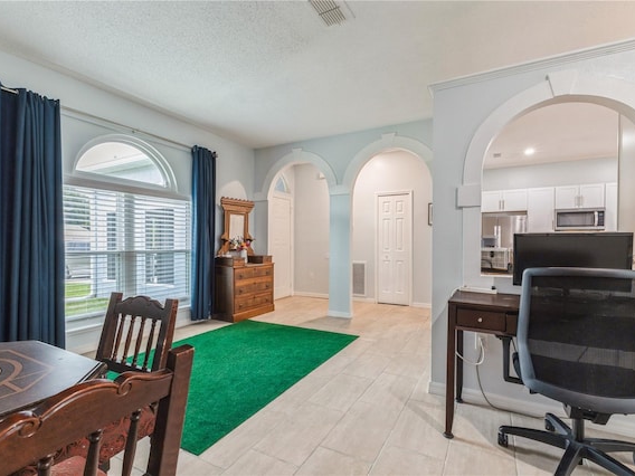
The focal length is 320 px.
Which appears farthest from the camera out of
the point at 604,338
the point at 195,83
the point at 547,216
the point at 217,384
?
the point at 547,216

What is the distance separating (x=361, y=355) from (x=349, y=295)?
1.58 m

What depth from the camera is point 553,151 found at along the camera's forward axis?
4.86 meters

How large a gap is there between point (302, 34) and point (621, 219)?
305 centimetres

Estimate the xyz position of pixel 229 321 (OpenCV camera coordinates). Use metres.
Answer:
(-1.27, 1.21, 4.64)

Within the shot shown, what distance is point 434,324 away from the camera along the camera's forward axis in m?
2.46

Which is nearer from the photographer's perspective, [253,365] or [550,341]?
[550,341]

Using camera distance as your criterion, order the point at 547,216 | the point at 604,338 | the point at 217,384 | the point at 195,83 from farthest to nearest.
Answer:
1. the point at 547,216
2. the point at 195,83
3. the point at 217,384
4. the point at 604,338

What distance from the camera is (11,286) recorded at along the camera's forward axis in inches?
108

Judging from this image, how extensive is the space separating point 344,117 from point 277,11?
6.78ft

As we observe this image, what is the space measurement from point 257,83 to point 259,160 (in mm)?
2353

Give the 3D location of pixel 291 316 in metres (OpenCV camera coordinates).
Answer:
(-0.40, 1.24, 4.97)

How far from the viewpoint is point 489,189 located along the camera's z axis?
5.94 m

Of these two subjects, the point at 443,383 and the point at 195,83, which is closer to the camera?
the point at 443,383

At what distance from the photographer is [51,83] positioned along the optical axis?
3125 millimetres

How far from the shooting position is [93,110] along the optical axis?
3.45m

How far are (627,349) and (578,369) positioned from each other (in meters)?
0.22

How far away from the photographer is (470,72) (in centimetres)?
306

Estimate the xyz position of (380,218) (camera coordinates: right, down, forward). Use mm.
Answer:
(1209, -371, 5939)

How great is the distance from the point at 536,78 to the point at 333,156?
3077 mm

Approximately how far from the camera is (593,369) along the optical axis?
4.70ft

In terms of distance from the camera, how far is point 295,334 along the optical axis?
158 inches

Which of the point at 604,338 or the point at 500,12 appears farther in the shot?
the point at 500,12
